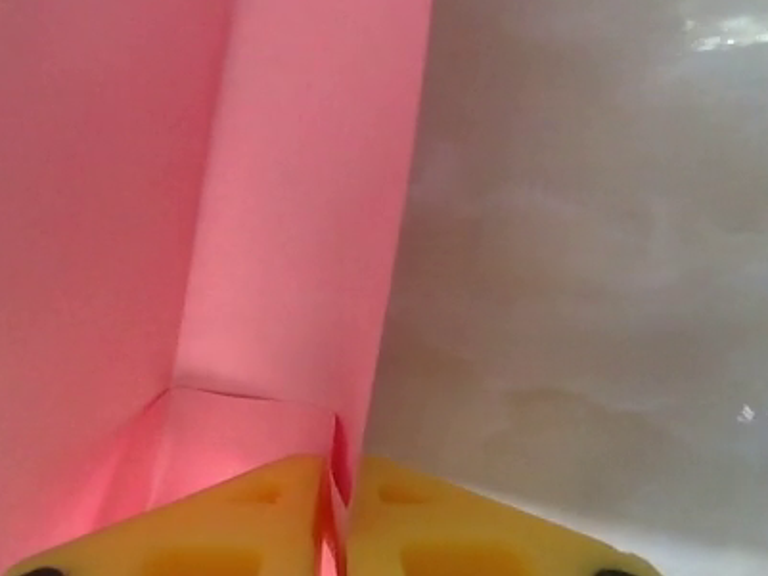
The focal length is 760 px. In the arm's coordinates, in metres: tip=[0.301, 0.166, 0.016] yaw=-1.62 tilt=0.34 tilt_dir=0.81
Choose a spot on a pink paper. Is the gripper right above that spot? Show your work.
Pink paper: at (71, 6)
Where the gripper would land: (346, 464)
Gap right in the picture ≈ -0.036 m
Gap up in the picture ≈ 0.058 m
Picture right, in the arm's axes = (cos(yaw), sin(yaw)) = (cos(-1.62), sin(-1.62)) = (-0.049, -0.999)
Picture up, in the arm's axes = (-sin(yaw), cos(yaw)) = (0.999, -0.049)
Move = gap right * picture right + gap up * picture up = -0.036 * (-0.049, -0.999) + 0.058 * (0.999, -0.049) = (0.060, 0.033) m
Target = tip + move = (0.301, 0.166) + (0.060, 0.033) = (0.361, 0.199) m
Length of the move = sqrt(0.060^2 + 0.033^2) = 0.068 m
Lined up (within 0.02 m)? 0.068 >= 0.02, so no
